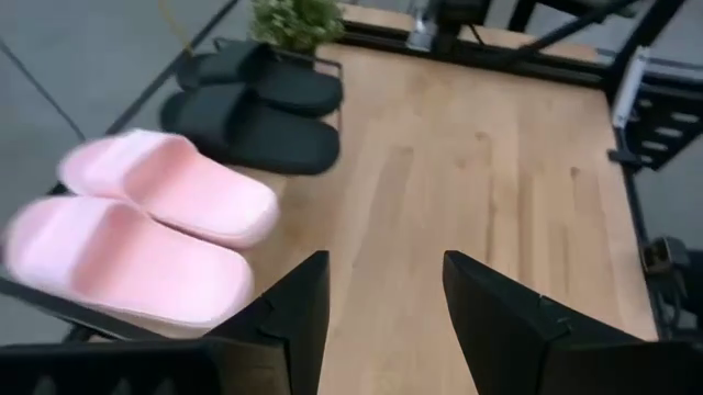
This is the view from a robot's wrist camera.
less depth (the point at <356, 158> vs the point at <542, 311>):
The point at <542, 311>
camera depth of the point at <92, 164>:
37.3 cm
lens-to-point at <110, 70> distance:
205.6 cm
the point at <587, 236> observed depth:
56.6 cm
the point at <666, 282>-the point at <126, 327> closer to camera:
The point at <126, 327>
